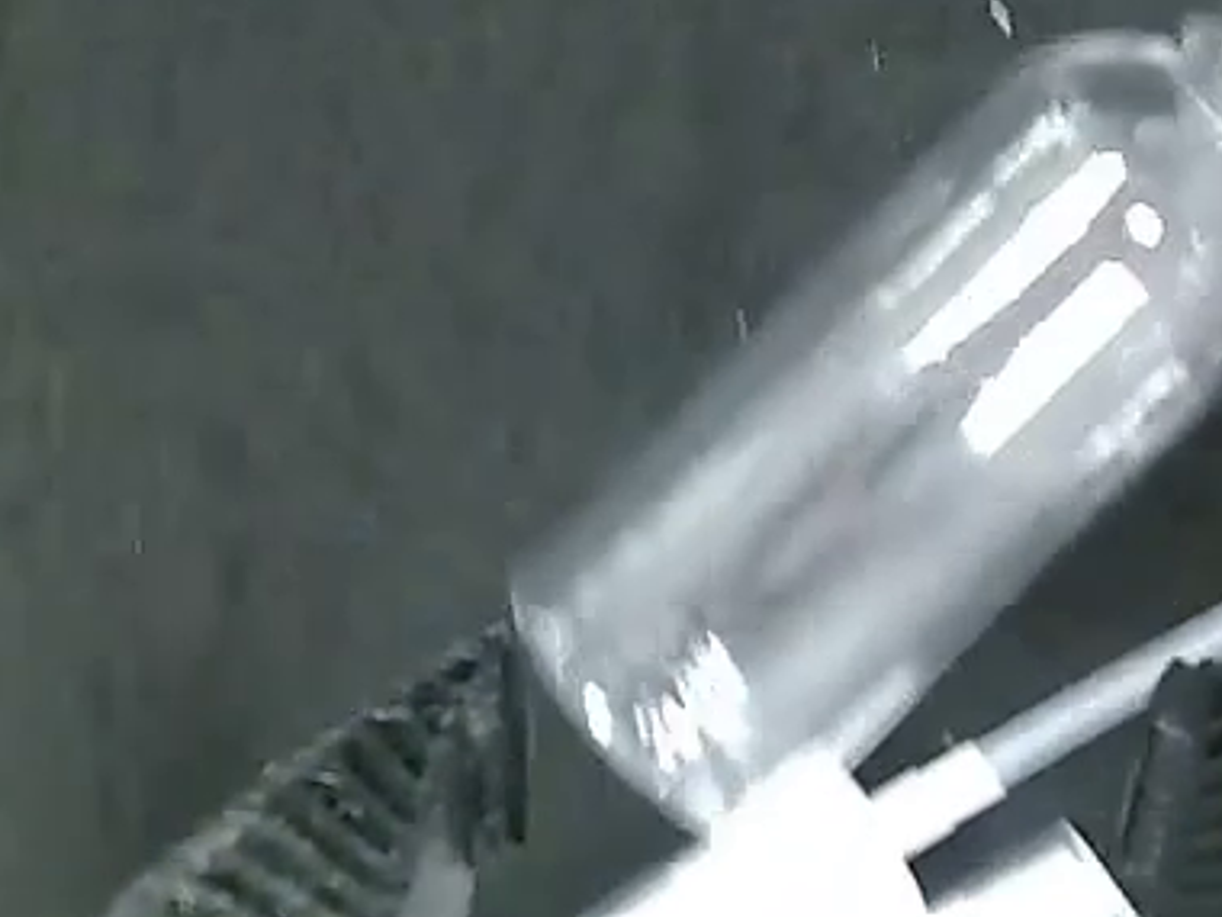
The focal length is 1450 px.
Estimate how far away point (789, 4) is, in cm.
17.7
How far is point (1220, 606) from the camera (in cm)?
18.1
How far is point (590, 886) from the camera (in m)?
0.196
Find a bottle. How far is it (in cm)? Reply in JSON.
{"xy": [1091, 259], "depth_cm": 15.6}
